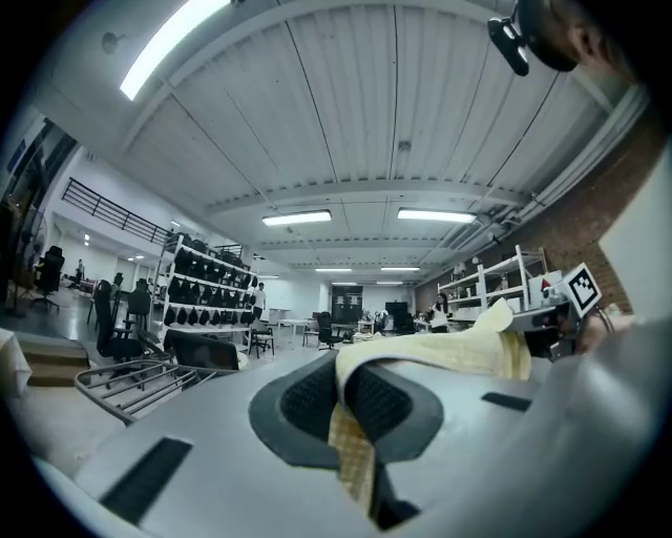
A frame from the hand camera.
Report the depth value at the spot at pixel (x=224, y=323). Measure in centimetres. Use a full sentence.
From where the picture was taken, the spot at pixel (x=224, y=323) is about 258.7 centimetres away.
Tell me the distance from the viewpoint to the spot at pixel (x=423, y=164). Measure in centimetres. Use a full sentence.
The z-distance from the camera to the spot at pixel (x=423, y=164) is 163.6 centimetres.
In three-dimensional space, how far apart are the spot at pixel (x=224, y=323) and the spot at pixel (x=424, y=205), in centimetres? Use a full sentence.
The vector from the spot at pixel (x=224, y=323) to the spot at pixel (x=424, y=205) has a length of 427.8 centimetres.
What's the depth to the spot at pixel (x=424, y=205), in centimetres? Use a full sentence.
In this image, the depth of the spot at pixel (x=424, y=205) is roughly 242.1 centimetres.
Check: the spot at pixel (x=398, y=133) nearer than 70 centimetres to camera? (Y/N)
N
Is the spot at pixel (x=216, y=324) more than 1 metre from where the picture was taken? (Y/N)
Y
